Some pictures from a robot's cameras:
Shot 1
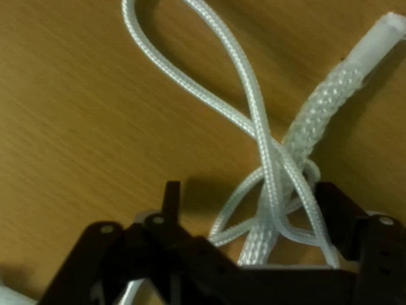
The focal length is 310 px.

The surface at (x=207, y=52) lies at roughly 15.2 cm from the camera.
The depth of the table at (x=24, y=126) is 16.1 cm.
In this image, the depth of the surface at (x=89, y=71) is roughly 15.5 cm.
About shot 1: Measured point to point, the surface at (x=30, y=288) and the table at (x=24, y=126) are 9.6 cm apart.
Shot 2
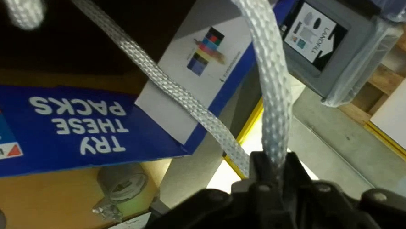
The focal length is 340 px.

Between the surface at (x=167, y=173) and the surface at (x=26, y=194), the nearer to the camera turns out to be the surface at (x=26, y=194).
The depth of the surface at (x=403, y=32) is 208.3 cm.
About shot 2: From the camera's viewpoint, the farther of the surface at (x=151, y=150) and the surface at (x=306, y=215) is the surface at (x=151, y=150).
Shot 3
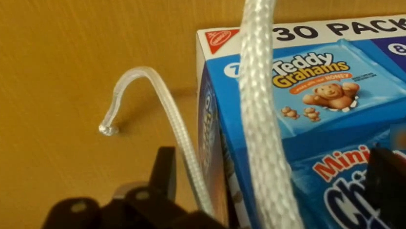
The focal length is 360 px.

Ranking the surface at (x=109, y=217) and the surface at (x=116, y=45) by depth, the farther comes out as the surface at (x=116, y=45).
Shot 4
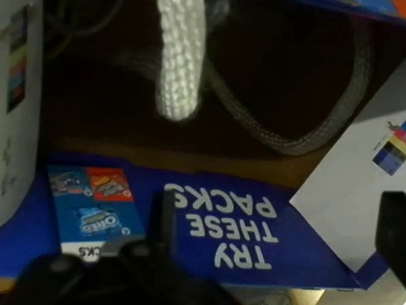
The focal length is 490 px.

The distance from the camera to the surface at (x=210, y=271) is 26.2 cm.
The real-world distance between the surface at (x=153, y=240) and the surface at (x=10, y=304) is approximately 3.8 cm.
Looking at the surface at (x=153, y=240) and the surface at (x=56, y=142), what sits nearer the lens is the surface at (x=153, y=240).
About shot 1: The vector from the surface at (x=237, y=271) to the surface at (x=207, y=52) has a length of 10.5 cm.
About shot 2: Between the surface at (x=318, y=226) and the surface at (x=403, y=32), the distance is 237.5 cm.
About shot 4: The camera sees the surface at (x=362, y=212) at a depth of 30.1 cm.
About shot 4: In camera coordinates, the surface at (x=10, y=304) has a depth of 9.9 cm.
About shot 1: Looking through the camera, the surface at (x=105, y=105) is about 15.8 cm away.
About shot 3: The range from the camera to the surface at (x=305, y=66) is 23.0 cm.
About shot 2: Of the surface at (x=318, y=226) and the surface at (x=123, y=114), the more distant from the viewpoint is the surface at (x=123, y=114).
